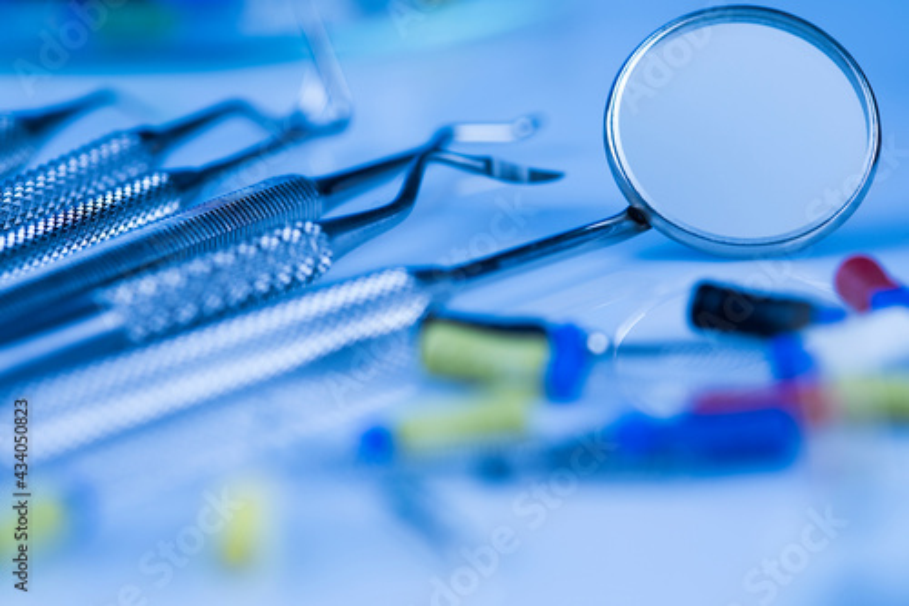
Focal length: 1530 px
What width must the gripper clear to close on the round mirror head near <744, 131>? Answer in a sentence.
It measures about 2.5 centimetres.
